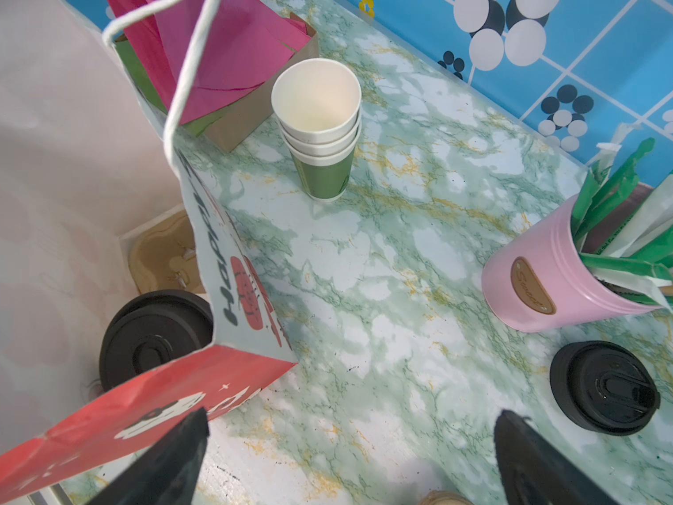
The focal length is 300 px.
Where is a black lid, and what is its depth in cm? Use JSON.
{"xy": [601, 382], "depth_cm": 31.1}
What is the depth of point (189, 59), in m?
0.096
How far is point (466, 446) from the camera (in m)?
0.323
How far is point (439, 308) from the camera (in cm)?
37.1
